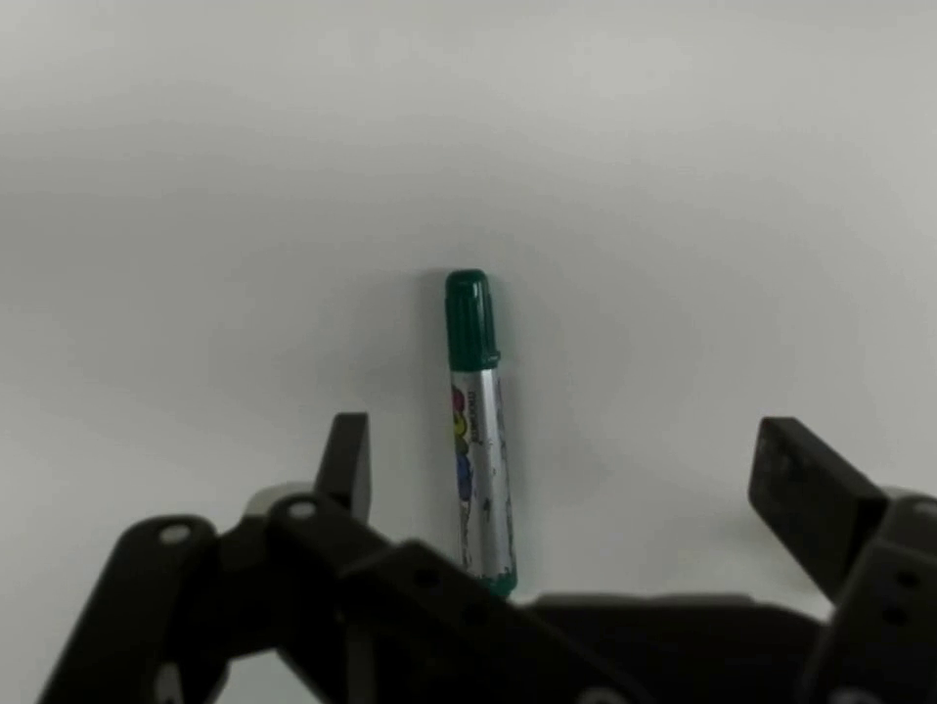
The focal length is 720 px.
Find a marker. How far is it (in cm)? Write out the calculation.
Pixel: (486, 515)
Edges: (454, 435), (503, 431)
Size in pixels = √((503 - 454)² + (435 - 431)²) = 49 px
Actual size ≈ 1.7 cm
Distance from the camera = focal length · actual size / size in pixels = 720 · 1.7 / 49 = 25.0 cm
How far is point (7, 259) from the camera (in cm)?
25.5
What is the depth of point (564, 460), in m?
0.268
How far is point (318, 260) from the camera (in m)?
0.254
